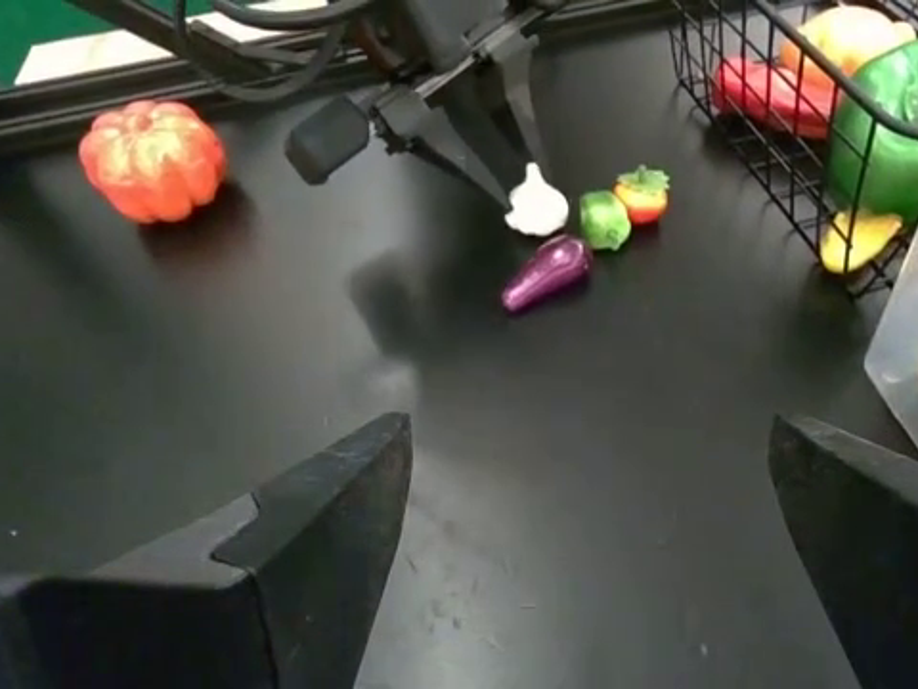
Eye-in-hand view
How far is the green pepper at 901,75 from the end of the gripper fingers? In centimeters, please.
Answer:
about 26.4 cm
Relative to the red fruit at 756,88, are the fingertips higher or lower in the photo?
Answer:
lower
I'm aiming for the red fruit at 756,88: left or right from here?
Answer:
right
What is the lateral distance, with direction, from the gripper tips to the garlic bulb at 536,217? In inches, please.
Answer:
left: 0.7 in
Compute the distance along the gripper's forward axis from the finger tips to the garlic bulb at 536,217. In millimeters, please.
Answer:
about 275 mm
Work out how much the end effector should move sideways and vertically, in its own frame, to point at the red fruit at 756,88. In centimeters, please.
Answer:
right: 12.5 cm, up: 6.6 cm
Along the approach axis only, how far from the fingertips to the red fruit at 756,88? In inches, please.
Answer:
about 13.5 in
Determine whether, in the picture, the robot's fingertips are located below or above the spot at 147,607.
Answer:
above
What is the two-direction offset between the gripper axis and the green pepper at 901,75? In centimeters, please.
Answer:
right: 14.8 cm, up: 6.9 cm
